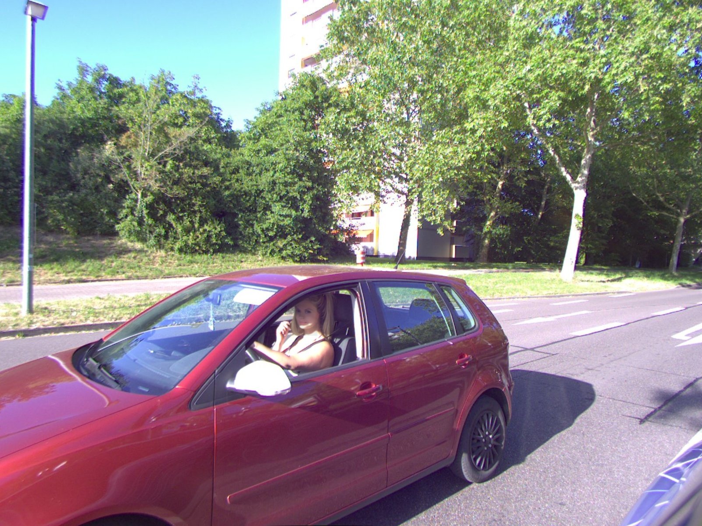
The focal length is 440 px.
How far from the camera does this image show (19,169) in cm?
1783

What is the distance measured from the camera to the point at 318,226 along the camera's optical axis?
23.5 m

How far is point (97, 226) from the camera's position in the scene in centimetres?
1849

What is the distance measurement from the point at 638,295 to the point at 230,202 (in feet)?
62.2

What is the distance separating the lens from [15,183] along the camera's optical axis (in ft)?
57.0

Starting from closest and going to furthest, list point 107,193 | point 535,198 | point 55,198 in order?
point 55,198 → point 107,193 → point 535,198

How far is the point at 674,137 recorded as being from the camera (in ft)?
79.2

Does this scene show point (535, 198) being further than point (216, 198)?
Yes

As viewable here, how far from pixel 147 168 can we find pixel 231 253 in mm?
5196

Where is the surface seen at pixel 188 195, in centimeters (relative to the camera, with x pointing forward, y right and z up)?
(2030, -779, 311)

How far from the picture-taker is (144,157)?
734 inches

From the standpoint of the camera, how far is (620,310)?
13.9 m

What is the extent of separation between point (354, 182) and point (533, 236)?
82.3 feet

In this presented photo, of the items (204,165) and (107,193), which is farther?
(204,165)

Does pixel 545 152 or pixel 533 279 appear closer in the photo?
pixel 533 279

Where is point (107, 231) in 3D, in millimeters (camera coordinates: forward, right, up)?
(18756, -10869, 1348)

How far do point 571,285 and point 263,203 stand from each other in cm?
1513

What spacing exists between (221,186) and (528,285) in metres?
15.1

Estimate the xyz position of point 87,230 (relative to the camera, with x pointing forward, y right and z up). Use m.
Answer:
(18.24, -11.49, 1.35)

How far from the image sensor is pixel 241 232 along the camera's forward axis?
21.9 metres

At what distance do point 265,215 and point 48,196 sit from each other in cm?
951

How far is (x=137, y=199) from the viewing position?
18889 mm

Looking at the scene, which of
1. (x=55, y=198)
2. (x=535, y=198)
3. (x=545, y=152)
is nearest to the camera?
(x=55, y=198)
